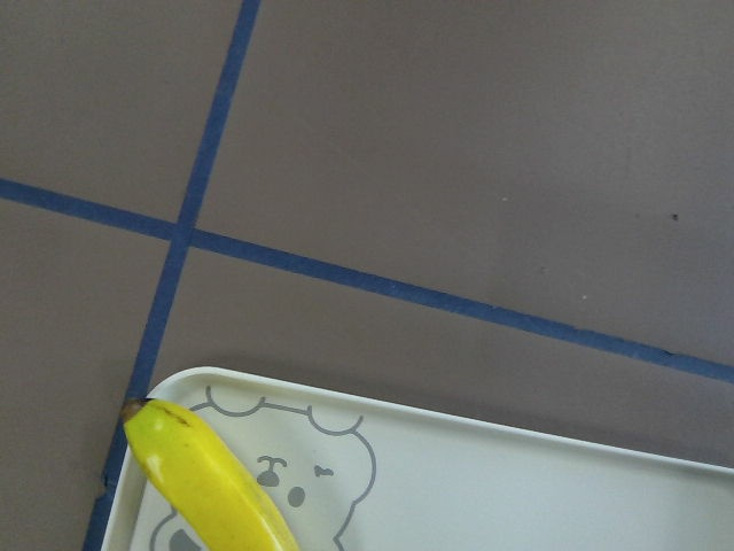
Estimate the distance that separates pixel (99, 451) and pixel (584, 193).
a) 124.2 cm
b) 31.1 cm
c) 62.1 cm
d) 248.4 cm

b)

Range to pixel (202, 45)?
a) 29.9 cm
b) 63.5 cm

a)

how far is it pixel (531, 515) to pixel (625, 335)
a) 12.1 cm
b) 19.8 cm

a)

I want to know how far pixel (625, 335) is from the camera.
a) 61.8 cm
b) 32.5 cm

b)

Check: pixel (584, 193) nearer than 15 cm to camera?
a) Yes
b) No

b)

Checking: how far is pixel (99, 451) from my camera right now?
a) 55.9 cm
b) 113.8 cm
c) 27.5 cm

c)

